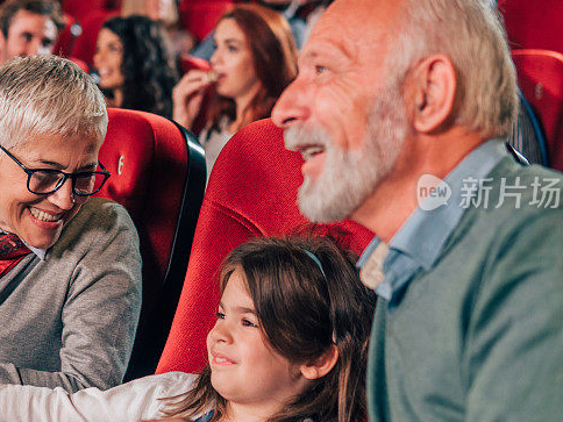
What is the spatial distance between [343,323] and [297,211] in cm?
20

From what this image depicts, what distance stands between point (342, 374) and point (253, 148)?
0.37 m

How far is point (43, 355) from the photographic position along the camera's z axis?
3.75 feet

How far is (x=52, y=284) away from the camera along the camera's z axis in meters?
1.13

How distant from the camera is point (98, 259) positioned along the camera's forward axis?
1.13m

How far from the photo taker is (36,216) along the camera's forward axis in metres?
1.11

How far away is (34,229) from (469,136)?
65 centimetres

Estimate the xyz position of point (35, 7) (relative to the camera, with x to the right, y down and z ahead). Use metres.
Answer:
(-0.82, -0.68, 2.71)

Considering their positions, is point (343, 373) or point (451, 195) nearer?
point (451, 195)

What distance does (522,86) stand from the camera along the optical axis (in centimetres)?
182

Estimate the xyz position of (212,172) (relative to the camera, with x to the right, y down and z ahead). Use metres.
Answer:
(-0.10, -0.06, 1.24)

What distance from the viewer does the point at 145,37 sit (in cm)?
239

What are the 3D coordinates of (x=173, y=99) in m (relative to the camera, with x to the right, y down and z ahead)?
(-0.31, -0.32, 2.36)

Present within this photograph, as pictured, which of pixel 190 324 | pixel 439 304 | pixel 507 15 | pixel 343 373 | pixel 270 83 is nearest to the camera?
pixel 439 304

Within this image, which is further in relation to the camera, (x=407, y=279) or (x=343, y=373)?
(x=343, y=373)

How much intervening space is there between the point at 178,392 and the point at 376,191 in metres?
0.48

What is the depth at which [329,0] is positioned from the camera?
251 centimetres

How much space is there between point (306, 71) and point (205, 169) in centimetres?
65

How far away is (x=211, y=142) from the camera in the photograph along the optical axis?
2.21 metres

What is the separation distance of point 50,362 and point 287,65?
124 centimetres

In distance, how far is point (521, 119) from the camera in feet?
5.06

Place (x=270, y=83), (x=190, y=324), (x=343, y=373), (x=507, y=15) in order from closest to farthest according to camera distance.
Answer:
(x=343, y=373) → (x=190, y=324) → (x=270, y=83) → (x=507, y=15)

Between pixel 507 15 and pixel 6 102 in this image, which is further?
pixel 507 15
